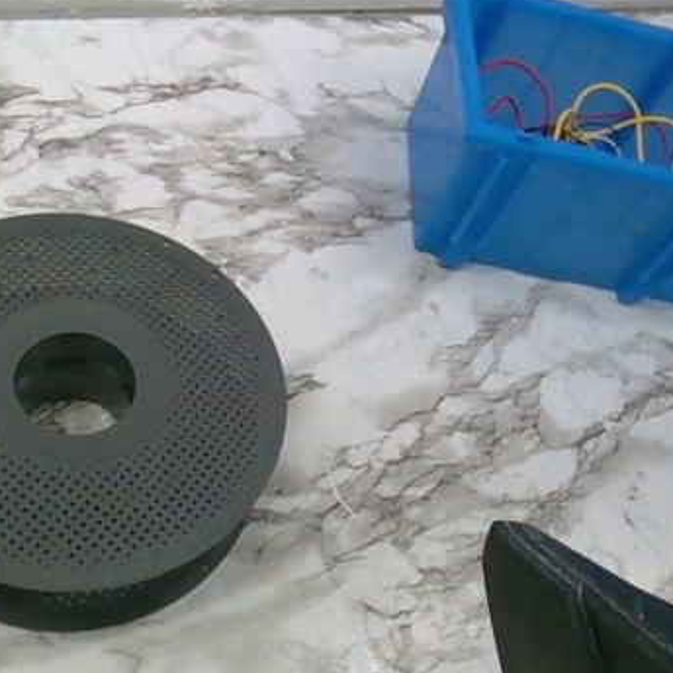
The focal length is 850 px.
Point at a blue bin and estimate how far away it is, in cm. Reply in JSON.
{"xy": [540, 208], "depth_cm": 52.7}
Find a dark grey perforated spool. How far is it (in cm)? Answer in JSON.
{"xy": [57, 308], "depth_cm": 40.5}
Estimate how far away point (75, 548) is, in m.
0.35
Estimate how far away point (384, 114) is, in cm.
63.3
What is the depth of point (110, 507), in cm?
36.3
